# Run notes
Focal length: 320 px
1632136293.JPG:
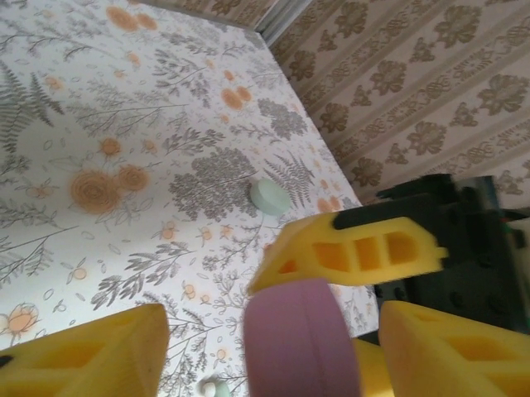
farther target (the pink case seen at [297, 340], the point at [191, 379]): the point at [191, 379]
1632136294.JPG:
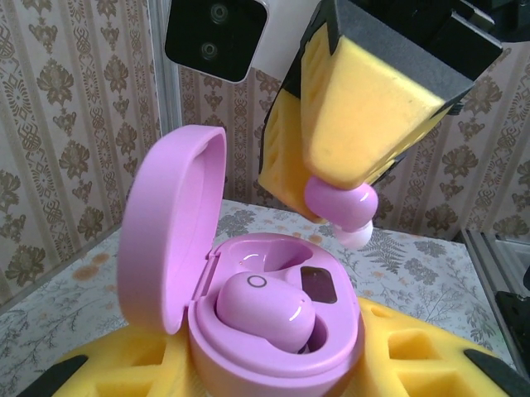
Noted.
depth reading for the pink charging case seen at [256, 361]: 5.6 centimeters
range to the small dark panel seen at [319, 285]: 8.1 centimeters
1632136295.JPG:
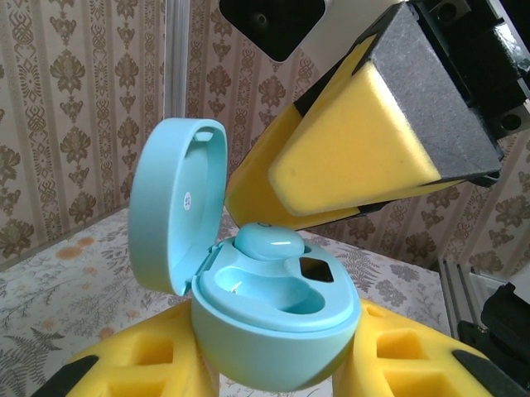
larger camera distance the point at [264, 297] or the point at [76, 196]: the point at [76, 196]
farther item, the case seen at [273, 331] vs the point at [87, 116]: the point at [87, 116]
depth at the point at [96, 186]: 70.1 centimeters
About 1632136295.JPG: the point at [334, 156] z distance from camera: 8.2 centimeters
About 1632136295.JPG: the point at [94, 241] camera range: 61.6 centimeters
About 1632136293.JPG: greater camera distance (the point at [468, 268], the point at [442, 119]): the point at [442, 119]
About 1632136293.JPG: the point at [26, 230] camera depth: 24.8 centimeters
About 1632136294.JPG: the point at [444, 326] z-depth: 47.9 centimeters
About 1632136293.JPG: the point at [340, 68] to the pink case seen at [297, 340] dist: 69.7 centimeters
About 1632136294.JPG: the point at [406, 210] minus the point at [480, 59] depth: 62.7 centimeters
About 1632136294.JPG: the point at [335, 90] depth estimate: 8.8 centimeters
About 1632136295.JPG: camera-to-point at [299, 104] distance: 14.3 centimeters
